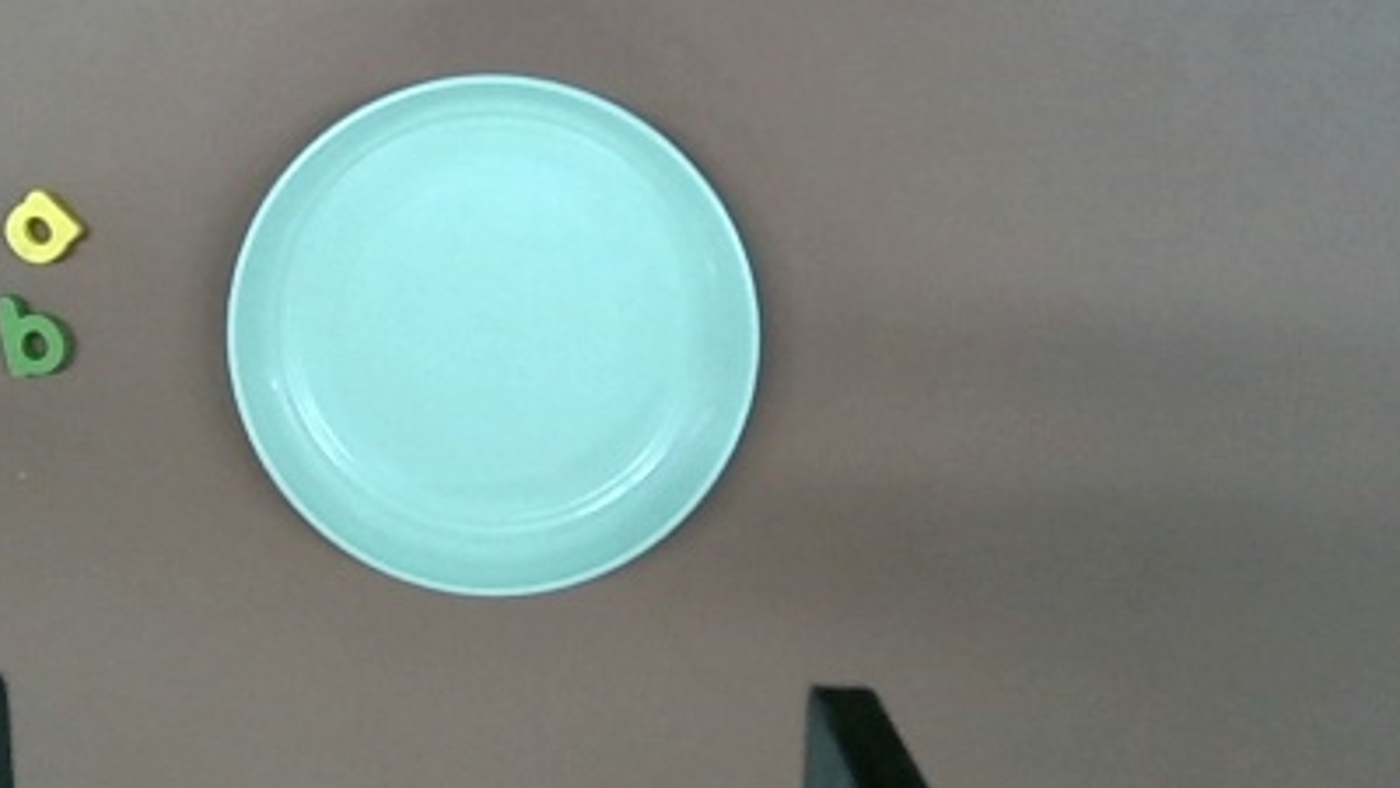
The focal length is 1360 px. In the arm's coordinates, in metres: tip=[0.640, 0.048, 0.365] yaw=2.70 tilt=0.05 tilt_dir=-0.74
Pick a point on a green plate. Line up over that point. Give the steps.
Green plate: at (498, 337)
Where the gripper would land: (517, 282)
Gap right in the image ≈ -0.007 m
Gap up in the image ≈ -0.022 m
Image right, in the arm's axes = (cos(yaw), sin(yaw)) = (cos(2.70), sin(2.70)) = (-0.904, 0.427)
Image up, in the arm's axes = (-sin(yaw), cos(yaw)) = (-0.427, -0.904)
Move = gap right × image right + gap up × image up = -0.007 × (-0.904, 0.427) + (-0.022) × (-0.427, -0.904) = (0.016, 0.017) m
New position = tip + move = (0.640, 0.048) + (0.016, 0.017) = (0.656, 0.065) m
Distance to move = √(0.016² + 0.017²) = 0.023 m
Already lined up (within 0.02 m)? 0.023 ≥ 0.02, so no
